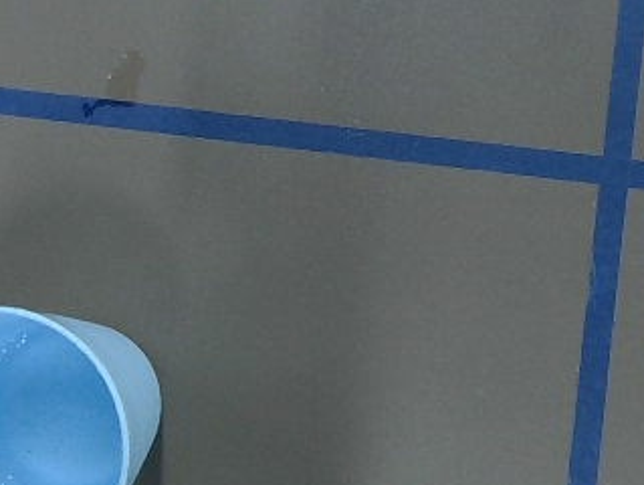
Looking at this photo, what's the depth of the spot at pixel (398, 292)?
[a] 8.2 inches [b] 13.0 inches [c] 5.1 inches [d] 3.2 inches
[b] 13.0 inches

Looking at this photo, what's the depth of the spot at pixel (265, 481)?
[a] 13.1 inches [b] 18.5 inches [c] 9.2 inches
[a] 13.1 inches

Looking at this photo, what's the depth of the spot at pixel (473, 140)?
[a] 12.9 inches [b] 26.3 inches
[a] 12.9 inches

